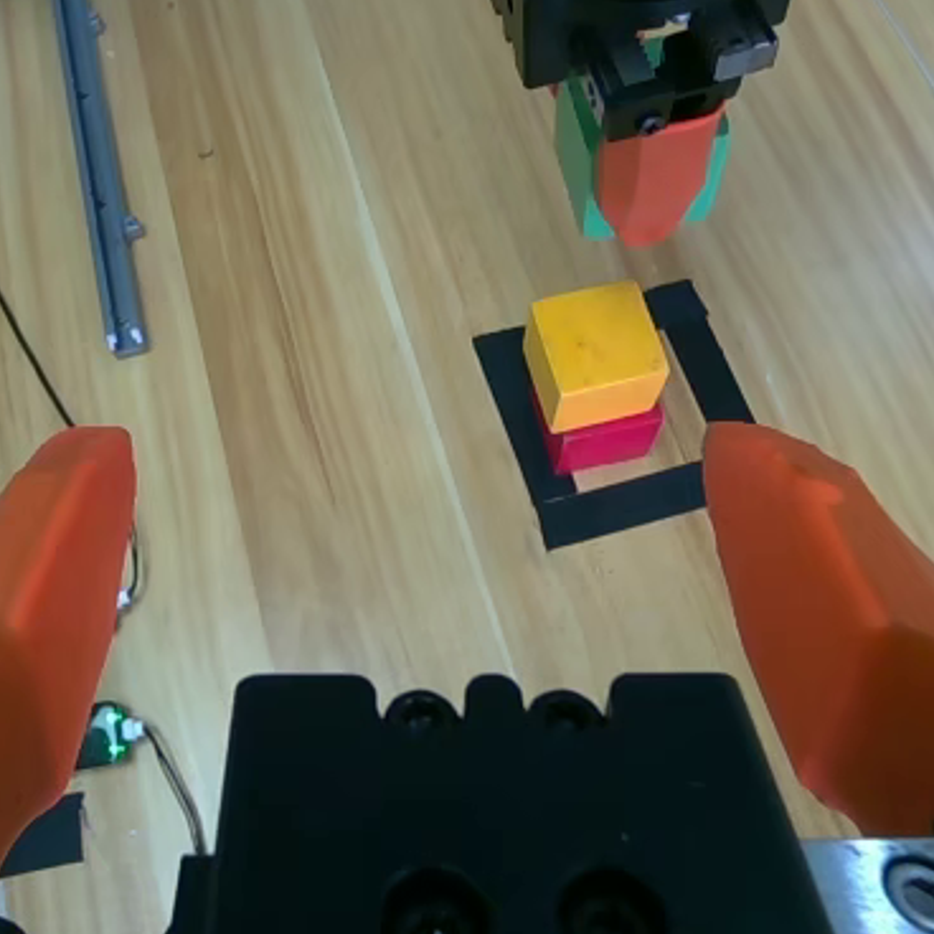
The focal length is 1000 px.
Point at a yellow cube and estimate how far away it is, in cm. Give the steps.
Location: (597, 364)
Edges: (579, 293), (611, 418)
Size in the image = √((611 − 579)² + (418 − 293)²) = 129 px
True size ≈ 4.7 cm
Depth = focal length × true size ÷ size in the image = 1000 × 4.7 ÷ 129 = 36.4 cm
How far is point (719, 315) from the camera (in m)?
0.441
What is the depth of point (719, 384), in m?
0.428
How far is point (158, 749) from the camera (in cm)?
38.0
